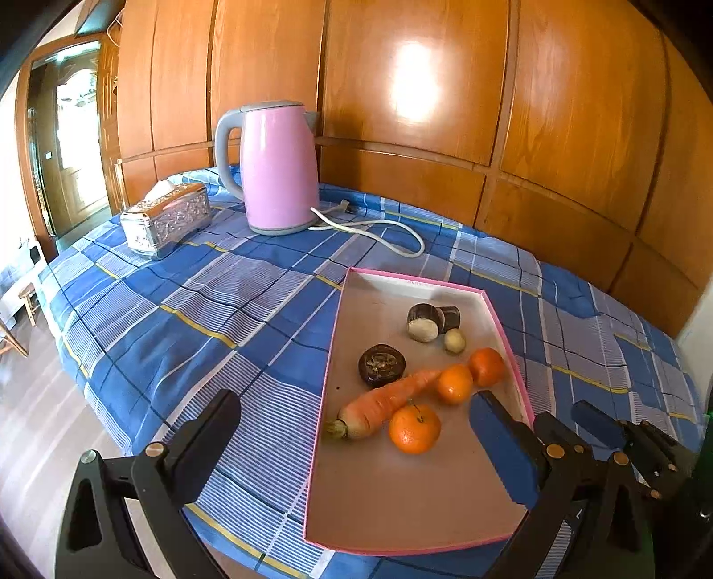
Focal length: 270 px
[request] Determine whether the silver tissue box near (165, 218) is positioned at a distance of less than 8 inches from the camera. Return a boolean.
[reply] false
[request] In this picture, how far from the camera is the pink electric kettle near (278, 169) (inches)?
[reply] about 15.8 inches
[request] The spot at pixel (436, 516) closer than 3 inches to the lens? Return a boolean.
[reply] false
[request] what is distance of the spot at pixel (371, 290) to the camera
Measure in inches.
[reply] about 13.9 inches
[request] Given the spot at pixel (439, 159) and the spot at pixel (443, 349), return the one closer to the camera.
[reply] the spot at pixel (443, 349)
[request] Find the distance between the spot at pixel (473, 215) and the camera. Measure in inches.
[reply] about 20.2 inches
[request] Which of these two is further from the camera: the spot at pixel (403, 260), the spot at pixel (439, 199)?
[reply] the spot at pixel (439, 199)
